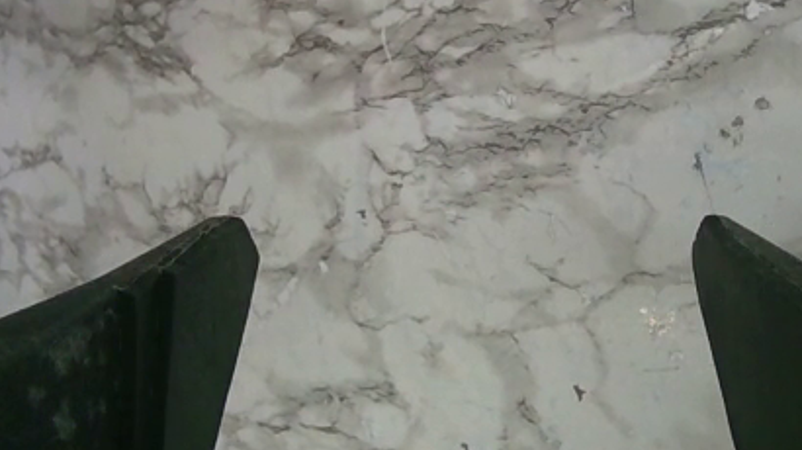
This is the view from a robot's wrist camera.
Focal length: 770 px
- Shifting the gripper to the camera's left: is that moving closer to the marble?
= no
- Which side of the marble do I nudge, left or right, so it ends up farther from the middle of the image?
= left
